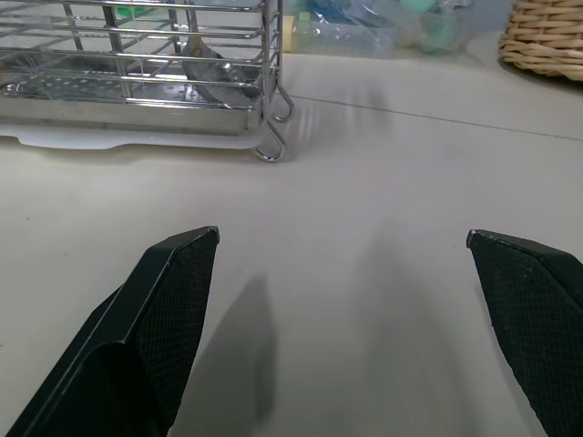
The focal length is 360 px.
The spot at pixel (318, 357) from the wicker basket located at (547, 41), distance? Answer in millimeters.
Around 337 millimeters, point to point.

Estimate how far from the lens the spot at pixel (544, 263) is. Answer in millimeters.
Looks like 72 millimeters.

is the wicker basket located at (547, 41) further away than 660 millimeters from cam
No.

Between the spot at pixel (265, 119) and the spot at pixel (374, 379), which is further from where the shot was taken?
The spot at pixel (265, 119) is farther.

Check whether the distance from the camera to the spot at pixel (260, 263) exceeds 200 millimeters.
No.

